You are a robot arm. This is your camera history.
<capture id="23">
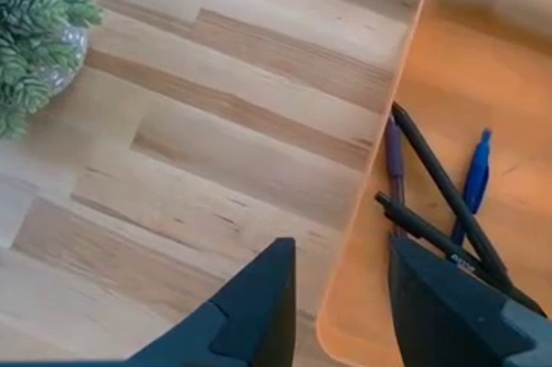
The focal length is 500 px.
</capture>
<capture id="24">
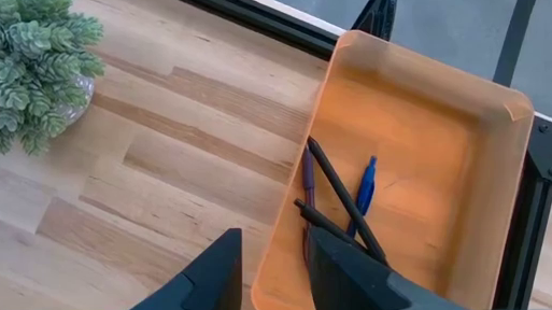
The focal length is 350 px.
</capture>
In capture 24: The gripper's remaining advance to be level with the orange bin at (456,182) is 24 cm.
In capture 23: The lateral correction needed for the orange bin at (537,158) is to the right.
